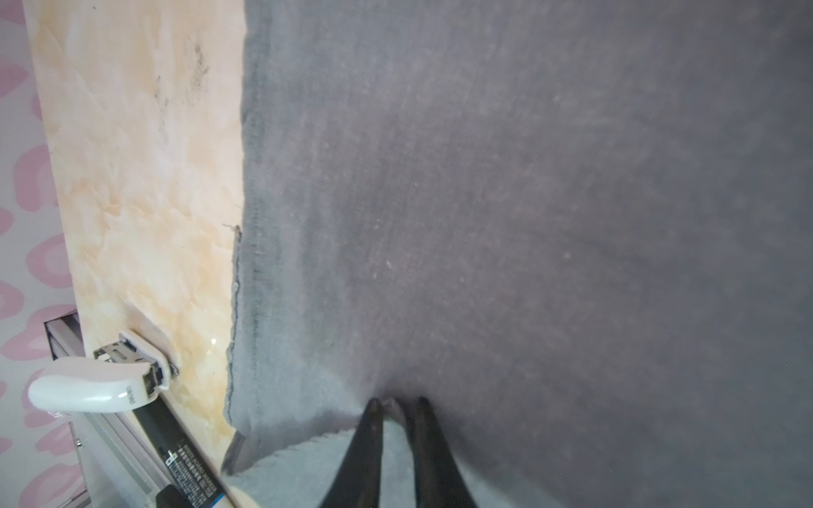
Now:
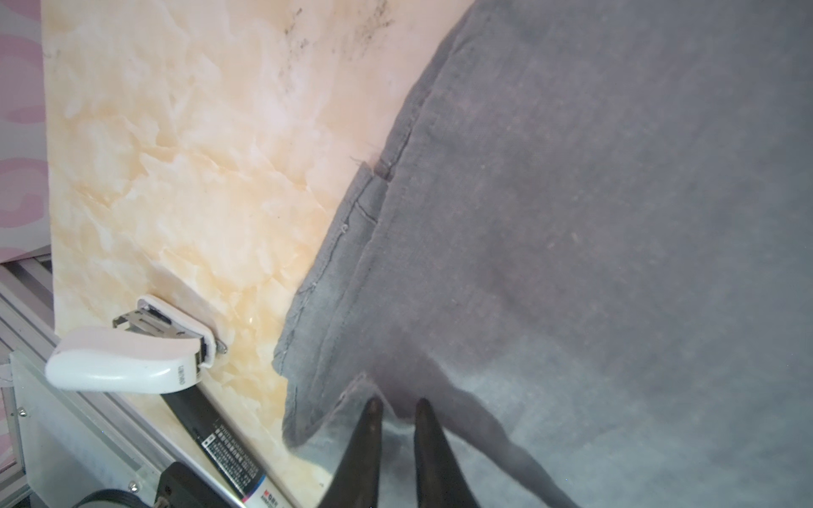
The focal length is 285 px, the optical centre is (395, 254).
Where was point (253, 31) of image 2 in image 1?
[139, 102]
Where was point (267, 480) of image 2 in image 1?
[225, 499]
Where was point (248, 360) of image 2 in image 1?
[192, 381]
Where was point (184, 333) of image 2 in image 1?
[143, 359]
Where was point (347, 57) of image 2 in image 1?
[190, 104]
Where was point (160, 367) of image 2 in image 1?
[112, 388]
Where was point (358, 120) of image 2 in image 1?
[208, 152]
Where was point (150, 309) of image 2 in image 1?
[125, 341]
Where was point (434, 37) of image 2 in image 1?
[233, 70]
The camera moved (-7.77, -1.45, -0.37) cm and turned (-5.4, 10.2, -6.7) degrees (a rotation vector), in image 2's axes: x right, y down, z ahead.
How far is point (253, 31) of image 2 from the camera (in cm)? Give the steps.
Same point in image 1: (139, 102)
Lens distortion: small, but non-square pixels can throw off triangulation
Estimated depth ~ 10.6 cm
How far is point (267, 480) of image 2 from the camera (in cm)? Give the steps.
Same point in image 1: (225, 499)
Lens distortion: small, but non-square pixels can throw off triangulation
Estimated depth ~ 17.3 cm
